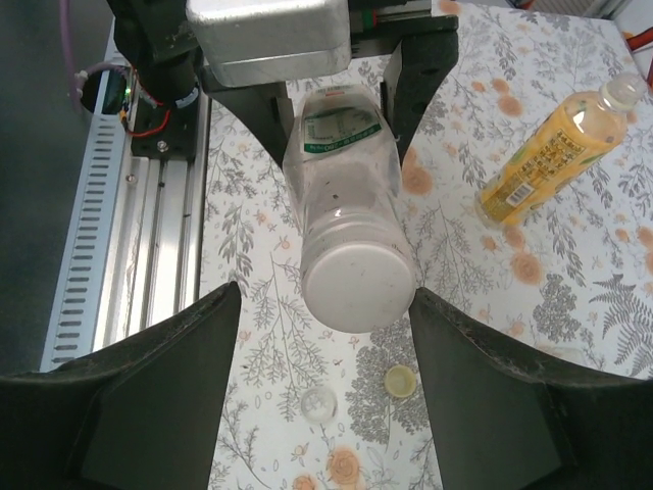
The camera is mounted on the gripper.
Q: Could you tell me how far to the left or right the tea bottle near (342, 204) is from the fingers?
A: Right by 7 mm
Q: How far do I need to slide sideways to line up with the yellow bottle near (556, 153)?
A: Right by 214 mm
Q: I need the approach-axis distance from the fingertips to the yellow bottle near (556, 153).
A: About 225 mm
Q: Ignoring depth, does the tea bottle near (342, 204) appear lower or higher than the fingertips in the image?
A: Higher
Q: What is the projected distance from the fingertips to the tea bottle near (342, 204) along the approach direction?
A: About 26 mm
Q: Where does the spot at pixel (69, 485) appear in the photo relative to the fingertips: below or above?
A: Below
